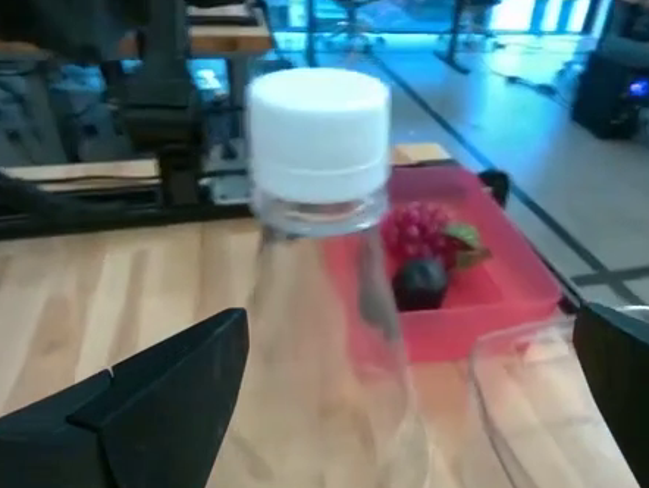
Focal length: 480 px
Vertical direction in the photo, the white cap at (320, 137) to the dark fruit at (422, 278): down.
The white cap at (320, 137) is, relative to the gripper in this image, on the left.
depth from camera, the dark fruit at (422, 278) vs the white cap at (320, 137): farther
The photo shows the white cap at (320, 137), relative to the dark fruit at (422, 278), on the left.
